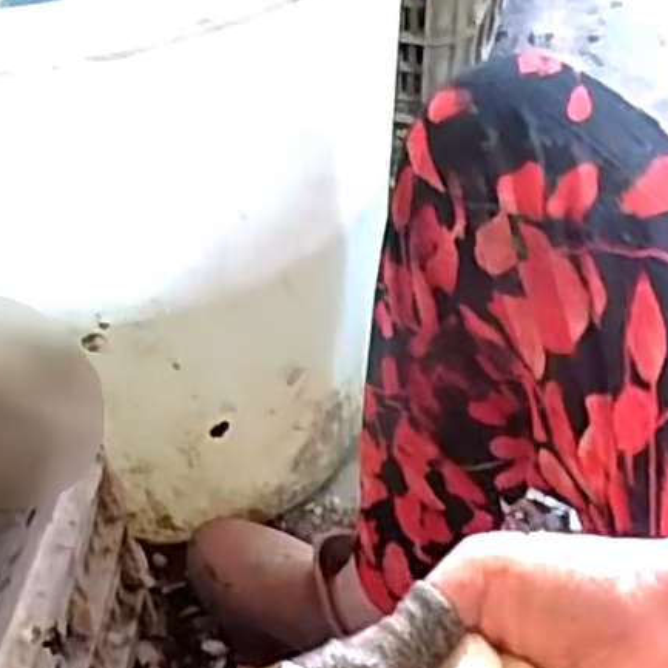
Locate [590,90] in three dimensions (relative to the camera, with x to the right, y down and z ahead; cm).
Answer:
(11.5, -10.9, 47.8)

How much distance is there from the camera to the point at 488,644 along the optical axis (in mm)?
317

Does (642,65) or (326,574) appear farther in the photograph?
(642,65)

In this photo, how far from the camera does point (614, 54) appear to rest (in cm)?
144.8

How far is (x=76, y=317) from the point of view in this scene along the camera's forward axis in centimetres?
63.8

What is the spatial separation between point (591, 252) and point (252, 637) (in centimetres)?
45.1

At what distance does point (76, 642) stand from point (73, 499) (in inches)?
5.72

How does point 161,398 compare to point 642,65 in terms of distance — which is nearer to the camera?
point 161,398

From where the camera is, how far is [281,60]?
1.751 ft

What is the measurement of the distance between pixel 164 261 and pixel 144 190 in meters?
0.059

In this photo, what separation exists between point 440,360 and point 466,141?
0.114m

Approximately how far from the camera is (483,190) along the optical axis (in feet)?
1.551

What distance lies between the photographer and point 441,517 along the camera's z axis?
0.610m

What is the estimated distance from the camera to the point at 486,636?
319 mm

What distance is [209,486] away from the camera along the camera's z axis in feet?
2.628

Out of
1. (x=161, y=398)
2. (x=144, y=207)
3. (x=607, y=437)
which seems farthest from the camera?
(x=161, y=398)

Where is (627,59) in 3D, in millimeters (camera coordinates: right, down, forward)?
(392, -368, 1428)

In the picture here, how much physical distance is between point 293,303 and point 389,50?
179 millimetres

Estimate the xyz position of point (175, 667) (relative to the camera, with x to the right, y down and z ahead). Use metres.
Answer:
(-0.120, 0.252, 0.778)

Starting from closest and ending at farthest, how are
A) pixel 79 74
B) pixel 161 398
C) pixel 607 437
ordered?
pixel 607 437 → pixel 79 74 → pixel 161 398

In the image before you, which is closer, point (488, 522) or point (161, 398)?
point (488, 522)

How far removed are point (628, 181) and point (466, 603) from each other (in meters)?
0.210

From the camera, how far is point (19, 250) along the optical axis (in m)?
0.587
